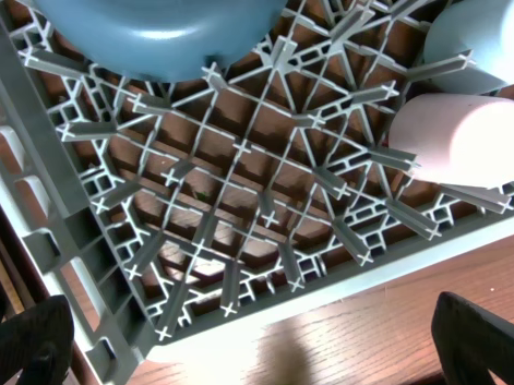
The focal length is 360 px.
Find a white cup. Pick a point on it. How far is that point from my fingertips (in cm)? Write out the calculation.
Where the fingertips would meet: pixel (253, 325), depth ≈ 9.5 cm
White cup: pixel (469, 134), depth ≈ 22.3 cm
Ahead = object depth - fingertip depth = 22.3 - 9.5 = 12.8 cm
Right of the fingertips ≈ 13.7 cm
Down from the fingertips ≈ -7.3 cm
Distance = sqrt(ahead^2 + right^2 + down^2) = sqrt(12.8^2 + 13.7^2 + (-7.3)^2) = 20.1 cm
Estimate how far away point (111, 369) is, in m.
0.27
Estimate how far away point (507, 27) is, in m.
0.21
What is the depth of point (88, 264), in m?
0.30
